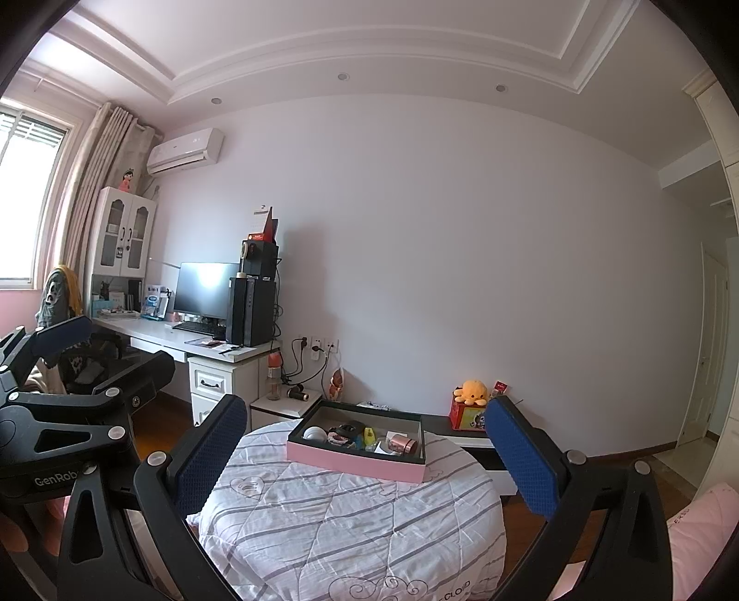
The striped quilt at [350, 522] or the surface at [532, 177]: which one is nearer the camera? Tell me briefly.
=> The striped quilt at [350, 522], it seems.
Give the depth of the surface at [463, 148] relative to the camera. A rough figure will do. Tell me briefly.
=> Depth: 1.6 m.
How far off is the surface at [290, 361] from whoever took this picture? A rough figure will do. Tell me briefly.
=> The depth is 1.7 m.
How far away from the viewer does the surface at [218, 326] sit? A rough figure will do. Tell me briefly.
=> Roughly 1.7 m from the viewpoint.
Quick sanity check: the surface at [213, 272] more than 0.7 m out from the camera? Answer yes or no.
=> Yes.
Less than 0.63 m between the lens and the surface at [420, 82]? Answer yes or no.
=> No.
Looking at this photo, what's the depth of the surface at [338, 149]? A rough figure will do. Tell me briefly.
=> 1.7 m or so.
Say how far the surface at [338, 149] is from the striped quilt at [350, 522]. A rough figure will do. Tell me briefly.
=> They're about 2.0 m apart.
